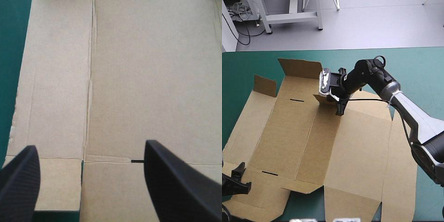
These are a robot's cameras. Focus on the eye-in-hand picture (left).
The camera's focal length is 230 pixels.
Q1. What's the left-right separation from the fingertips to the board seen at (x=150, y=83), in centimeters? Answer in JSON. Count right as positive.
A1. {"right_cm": 9}

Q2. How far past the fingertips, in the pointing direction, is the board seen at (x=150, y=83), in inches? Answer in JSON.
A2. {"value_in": 8}

